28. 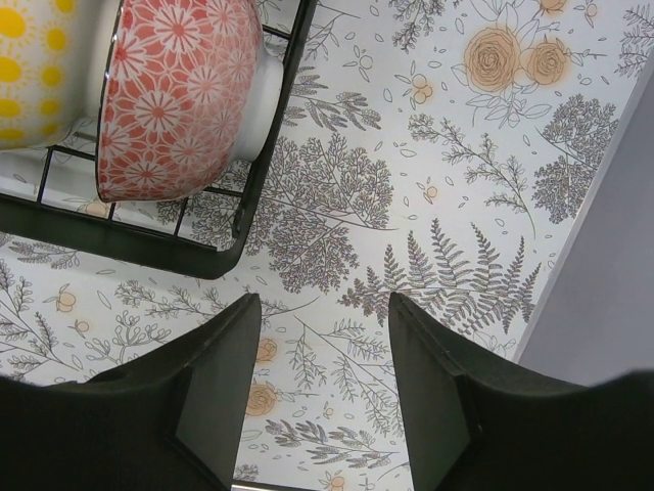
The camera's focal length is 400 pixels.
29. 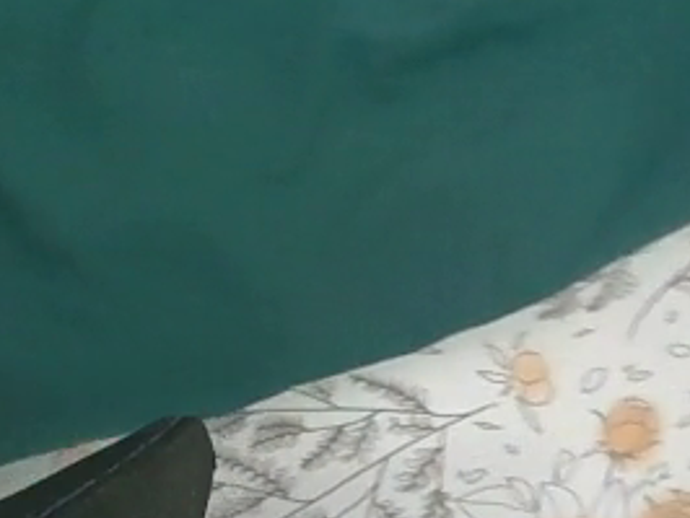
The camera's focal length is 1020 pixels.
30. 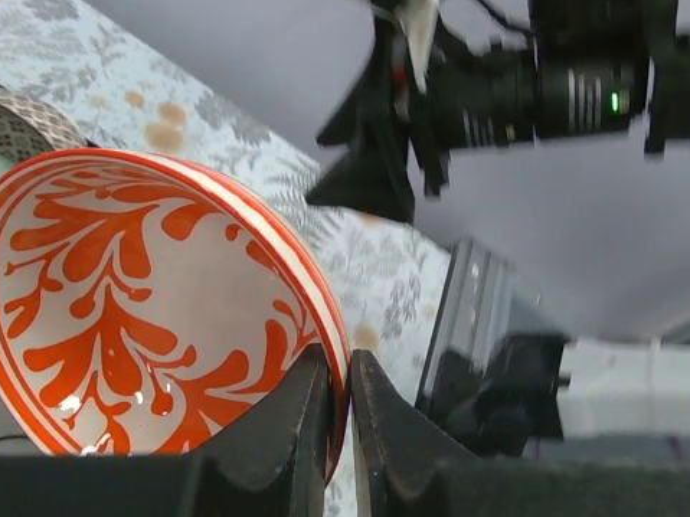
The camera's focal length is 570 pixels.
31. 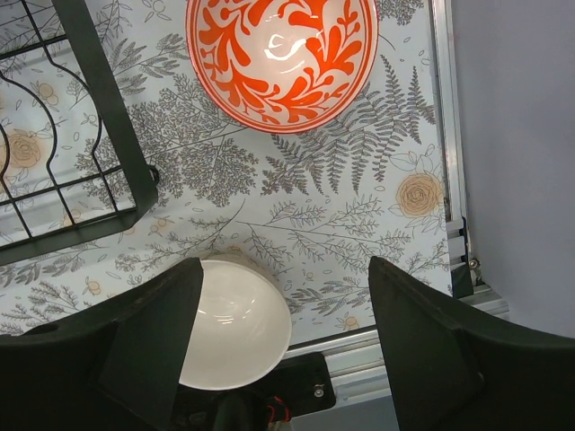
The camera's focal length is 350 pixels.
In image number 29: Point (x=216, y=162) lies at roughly 28 cm from the camera.
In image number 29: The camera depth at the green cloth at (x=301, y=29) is 28 cm.
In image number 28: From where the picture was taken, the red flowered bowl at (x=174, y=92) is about 13 cm away.
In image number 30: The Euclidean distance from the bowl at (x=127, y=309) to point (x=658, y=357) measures 39 cm.
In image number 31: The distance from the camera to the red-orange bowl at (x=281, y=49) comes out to 25 cm.
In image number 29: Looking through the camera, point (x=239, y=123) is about 28 cm away.
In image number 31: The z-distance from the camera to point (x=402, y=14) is 26 cm.
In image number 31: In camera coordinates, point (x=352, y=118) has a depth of 29 cm.
